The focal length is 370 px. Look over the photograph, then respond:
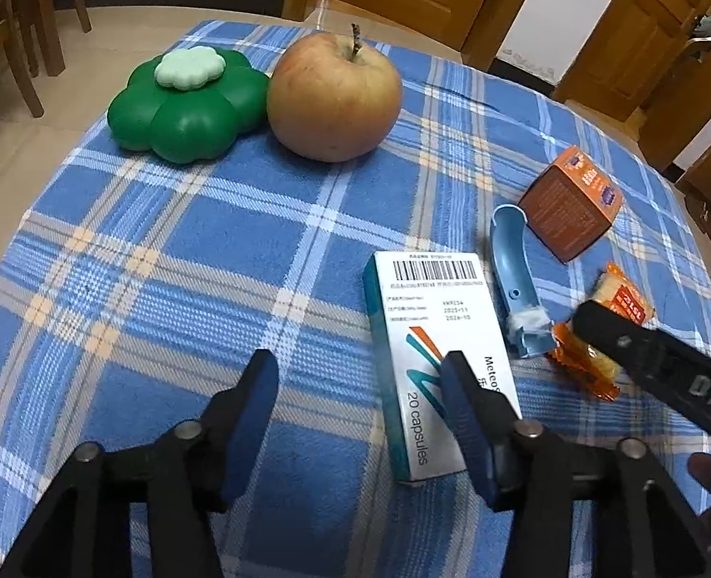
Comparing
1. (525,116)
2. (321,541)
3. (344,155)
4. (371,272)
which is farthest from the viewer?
(525,116)

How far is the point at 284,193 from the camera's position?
173mm

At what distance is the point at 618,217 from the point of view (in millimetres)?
239

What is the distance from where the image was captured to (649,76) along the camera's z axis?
146.9 cm

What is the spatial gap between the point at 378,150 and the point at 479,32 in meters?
1.683

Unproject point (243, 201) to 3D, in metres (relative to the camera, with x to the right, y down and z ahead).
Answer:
(-0.053, -0.040, 0.165)

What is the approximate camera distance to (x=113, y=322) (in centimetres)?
12.3

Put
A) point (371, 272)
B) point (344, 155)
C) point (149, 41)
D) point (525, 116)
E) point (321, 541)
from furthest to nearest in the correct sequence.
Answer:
point (149, 41) > point (525, 116) > point (344, 155) > point (371, 272) > point (321, 541)

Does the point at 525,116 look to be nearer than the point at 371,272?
No

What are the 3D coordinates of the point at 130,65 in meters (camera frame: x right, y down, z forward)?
(-0.854, -0.811, 1.004)

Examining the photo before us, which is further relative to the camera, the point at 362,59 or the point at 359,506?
the point at 362,59

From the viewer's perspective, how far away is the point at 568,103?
1.621 meters

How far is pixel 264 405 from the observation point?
102 millimetres

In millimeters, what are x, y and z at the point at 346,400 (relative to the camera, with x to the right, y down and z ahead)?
(-3, 42, 135)

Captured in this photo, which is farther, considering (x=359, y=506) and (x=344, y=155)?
(x=344, y=155)

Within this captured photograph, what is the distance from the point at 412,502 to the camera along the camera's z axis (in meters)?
0.121

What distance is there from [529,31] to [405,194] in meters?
1.638

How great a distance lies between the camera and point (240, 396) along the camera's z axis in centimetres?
9.1

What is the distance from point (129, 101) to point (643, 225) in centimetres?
39.1

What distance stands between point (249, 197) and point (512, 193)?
0.159 metres

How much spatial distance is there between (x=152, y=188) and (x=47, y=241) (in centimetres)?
6.0

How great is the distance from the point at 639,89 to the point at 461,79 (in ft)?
7.905

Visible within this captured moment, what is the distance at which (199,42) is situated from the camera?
0.227 m
